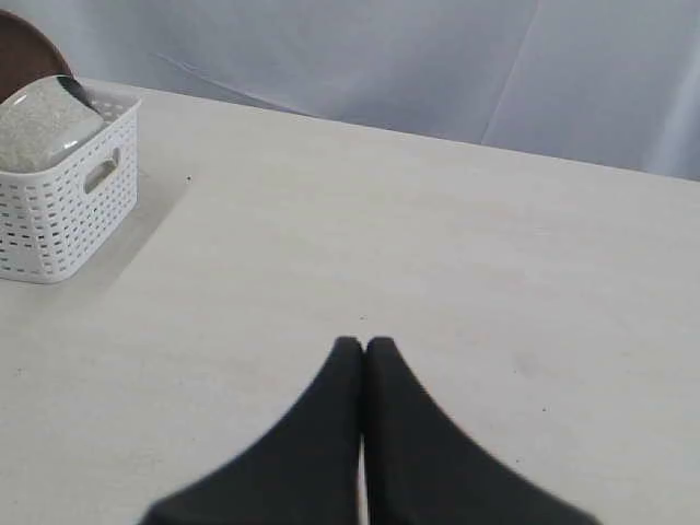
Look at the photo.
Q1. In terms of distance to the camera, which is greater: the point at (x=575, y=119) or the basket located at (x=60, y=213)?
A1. The point at (x=575, y=119).

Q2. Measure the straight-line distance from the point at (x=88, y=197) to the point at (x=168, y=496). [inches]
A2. 9 in.

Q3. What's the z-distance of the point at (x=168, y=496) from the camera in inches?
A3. 11 in.

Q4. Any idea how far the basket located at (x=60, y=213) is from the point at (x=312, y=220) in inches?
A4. 8 in.

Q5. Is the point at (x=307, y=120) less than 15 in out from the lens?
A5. No.

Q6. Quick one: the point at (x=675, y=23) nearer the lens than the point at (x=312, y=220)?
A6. No.

